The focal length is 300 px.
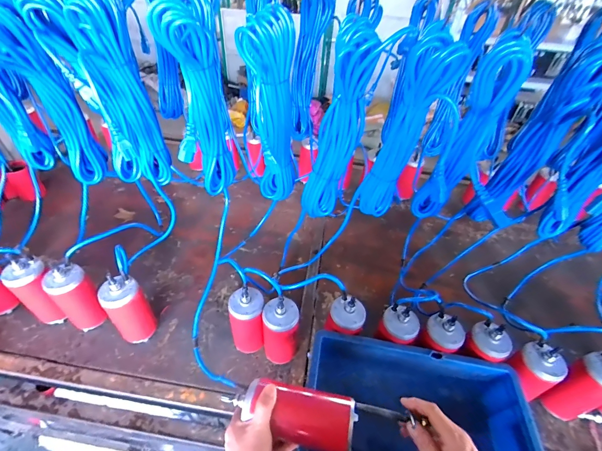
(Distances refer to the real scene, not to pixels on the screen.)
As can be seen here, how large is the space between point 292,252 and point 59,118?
641 millimetres

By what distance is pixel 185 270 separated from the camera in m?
0.909

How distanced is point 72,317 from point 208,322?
0.307m

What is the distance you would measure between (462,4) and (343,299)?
0.572 m

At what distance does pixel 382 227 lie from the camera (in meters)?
1.096

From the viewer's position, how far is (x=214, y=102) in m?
0.530

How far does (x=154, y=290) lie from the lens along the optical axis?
0.828 m

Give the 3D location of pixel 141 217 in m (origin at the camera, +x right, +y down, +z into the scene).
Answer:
(-0.534, -0.027, 1.011)

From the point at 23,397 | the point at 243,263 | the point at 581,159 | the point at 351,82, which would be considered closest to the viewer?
the point at 351,82

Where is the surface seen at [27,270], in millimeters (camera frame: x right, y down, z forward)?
(-596, 97, 657)

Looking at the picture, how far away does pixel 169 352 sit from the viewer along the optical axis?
70.8 cm

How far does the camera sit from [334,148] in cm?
54.0

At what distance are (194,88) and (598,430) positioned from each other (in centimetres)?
105.6

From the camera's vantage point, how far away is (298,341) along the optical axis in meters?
0.733

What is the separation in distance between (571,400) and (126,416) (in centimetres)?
94.9

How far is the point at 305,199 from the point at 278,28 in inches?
12.04

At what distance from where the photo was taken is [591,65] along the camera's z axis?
389mm

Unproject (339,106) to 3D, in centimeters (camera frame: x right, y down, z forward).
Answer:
(6.2, -19.2, 48.5)

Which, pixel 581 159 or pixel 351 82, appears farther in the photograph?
pixel 581 159

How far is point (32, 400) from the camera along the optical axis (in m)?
0.627

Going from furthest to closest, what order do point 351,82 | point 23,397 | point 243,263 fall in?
1. point 243,263
2. point 23,397
3. point 351,82

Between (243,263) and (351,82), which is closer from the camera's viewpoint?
(351,82)
